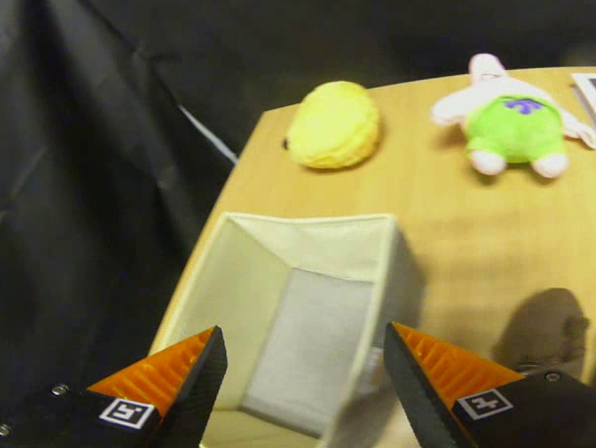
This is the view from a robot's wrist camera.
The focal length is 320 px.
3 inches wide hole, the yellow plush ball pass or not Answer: No.
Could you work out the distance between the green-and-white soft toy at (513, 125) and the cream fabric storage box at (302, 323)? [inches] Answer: approx 14.6 inches
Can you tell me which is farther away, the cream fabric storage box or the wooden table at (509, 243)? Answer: The cream fabric storage box is deeper.
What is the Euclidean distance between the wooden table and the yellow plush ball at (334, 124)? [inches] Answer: Straight line: 12.0 inches.
